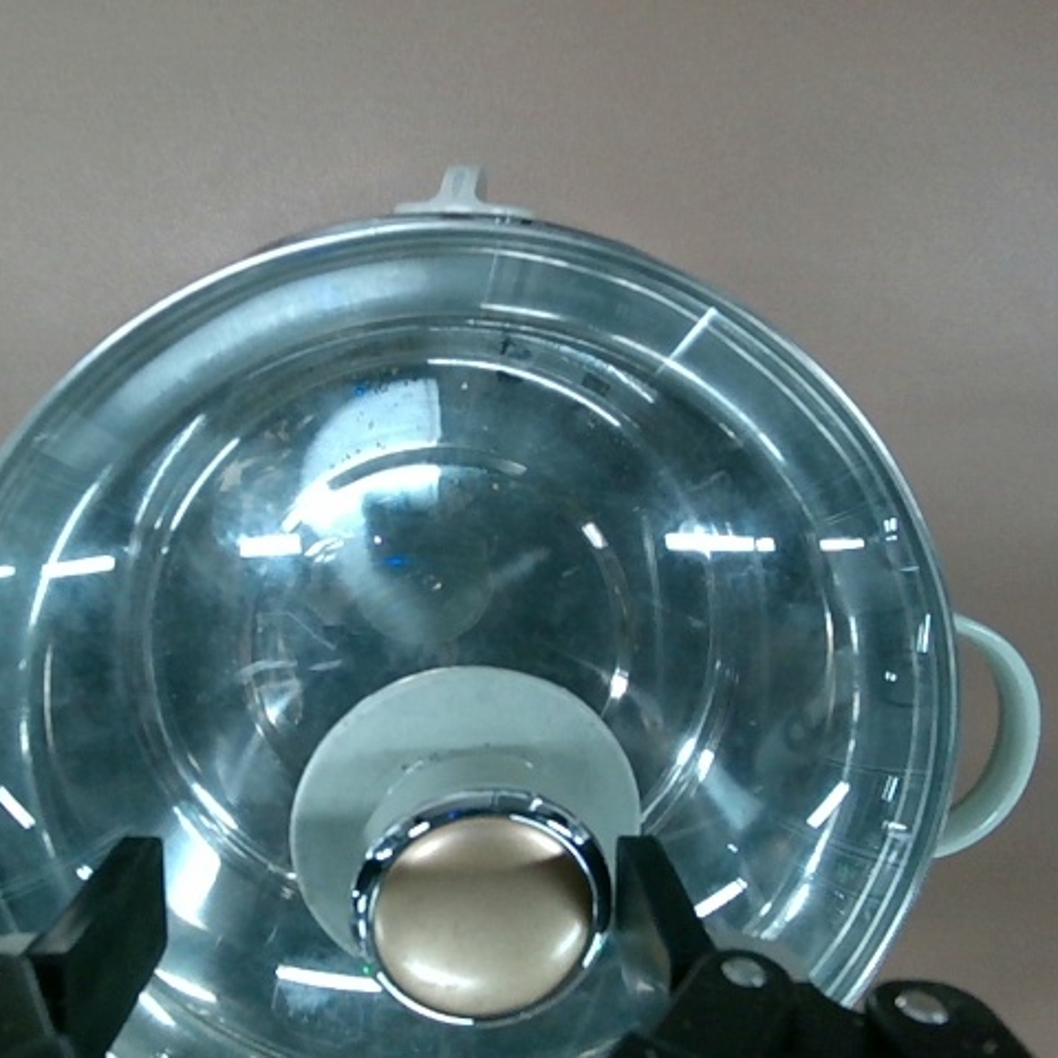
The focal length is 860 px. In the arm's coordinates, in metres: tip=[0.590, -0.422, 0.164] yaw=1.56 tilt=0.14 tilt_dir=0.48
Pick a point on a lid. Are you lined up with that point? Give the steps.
Lid: pixel (419, 441)
Spot straight below the gripper: (389, 861)
Error right in the picture: about 0.009 m
Error up in the picture: about 0.076 m
Picture right, in the arm's axes = (cos(yaw), sin(yaw)) = (cos(1.56), sin(1.56)) = (0.011, 1.000)
Picture up, in the arm's axes = (-sin(yaw), cos(yaw)) = (-1.000, 0.011)
Move = error right * picture right + error up * picture up = 0.009 * (0.011, 1.000) + 0.076 * (-1.000, 0.011) = (-0.076, 0.010) m
Goal = tip + move = (0.590, -0.422) + (-0.076, 0.010) = (0.514, -0.412) m
Length of the move = sqrt((-0.076)^2 + 0.010^2) = 0.077 m
Lined up (within 0.02 m)? 0.077 >= 0.02, so no
